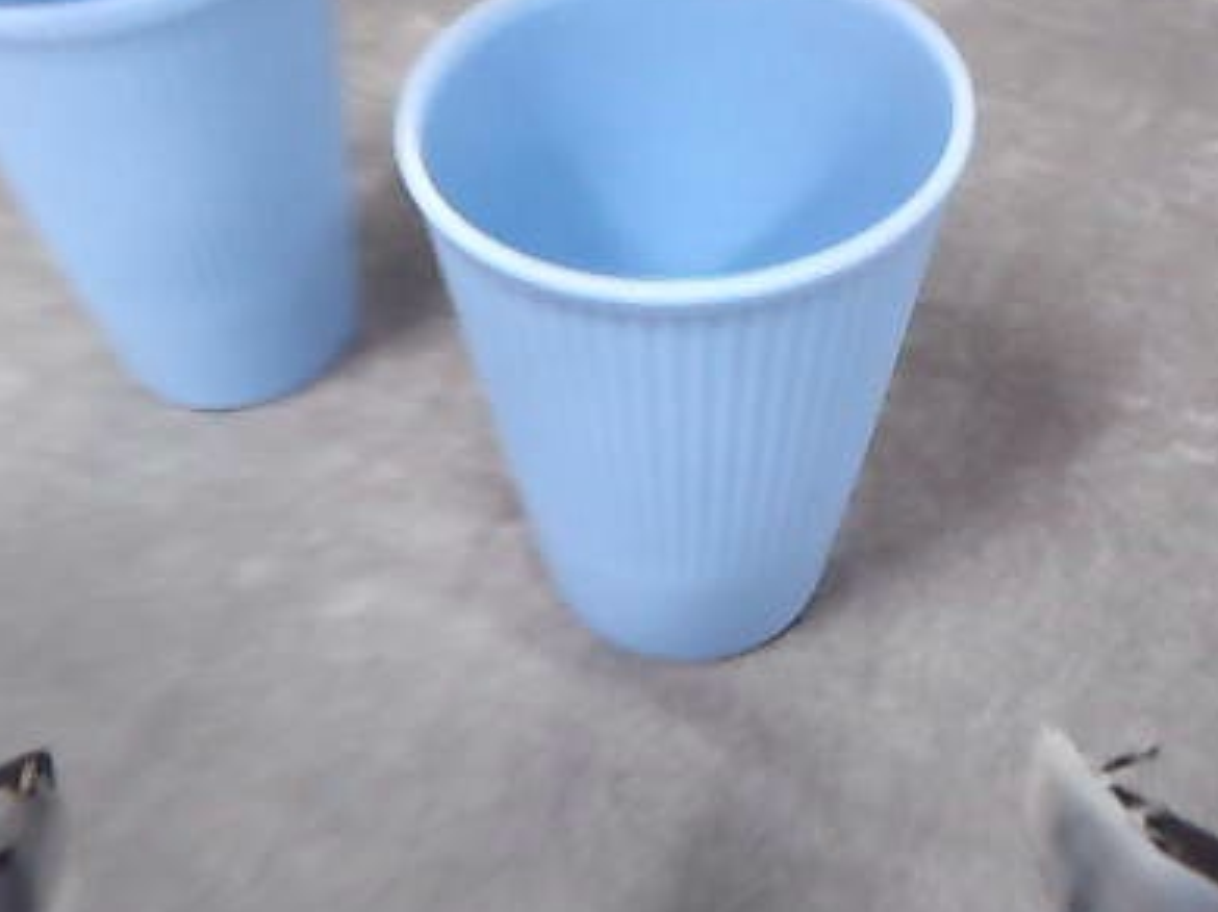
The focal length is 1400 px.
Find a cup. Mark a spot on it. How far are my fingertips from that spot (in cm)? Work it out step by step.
Where the fingertips would meet: pixel (563, 794), depth: about 13.4 cm
Cup: pixel (682, 154), depth: about 24.7 cm
Forward = object depth - fingertip depth = 24.7 - 13.4 = 11.3 cm
Right of the fingertips: about 2.1 cm
Down from the fingertips: about -9.1 cm
Total distance = sqrt(forward^2 + right^2 + down^2) = sqrt(11.3^2 + 2.1^2 + (-9.1)^2) = 14.7 cm
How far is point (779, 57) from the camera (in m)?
0.229
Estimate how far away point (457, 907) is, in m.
0.239
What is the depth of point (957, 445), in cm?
29.5
